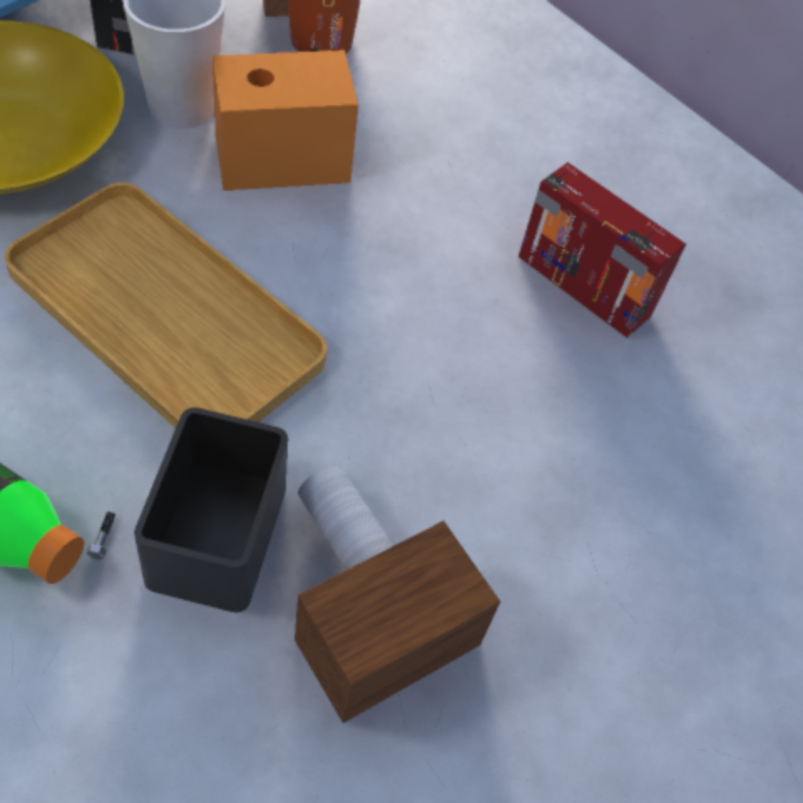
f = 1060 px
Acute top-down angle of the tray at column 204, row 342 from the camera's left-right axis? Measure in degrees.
42
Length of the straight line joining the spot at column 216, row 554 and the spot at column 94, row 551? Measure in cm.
7
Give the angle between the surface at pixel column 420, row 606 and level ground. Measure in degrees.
0
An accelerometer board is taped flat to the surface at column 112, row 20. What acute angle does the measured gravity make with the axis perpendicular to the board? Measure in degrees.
90
